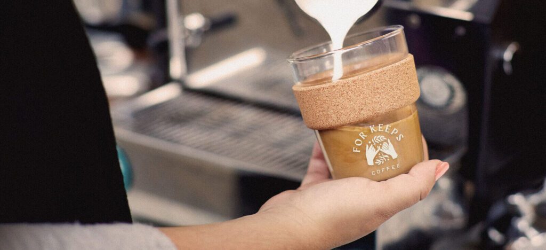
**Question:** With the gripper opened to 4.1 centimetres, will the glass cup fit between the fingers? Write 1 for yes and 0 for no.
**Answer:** 0

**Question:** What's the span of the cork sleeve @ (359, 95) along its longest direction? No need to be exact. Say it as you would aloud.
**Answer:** nine centimetres

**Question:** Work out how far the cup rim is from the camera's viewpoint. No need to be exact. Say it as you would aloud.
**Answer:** sixty-eight centimetres

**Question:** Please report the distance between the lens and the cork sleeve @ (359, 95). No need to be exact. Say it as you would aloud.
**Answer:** sixty-seven centimetres

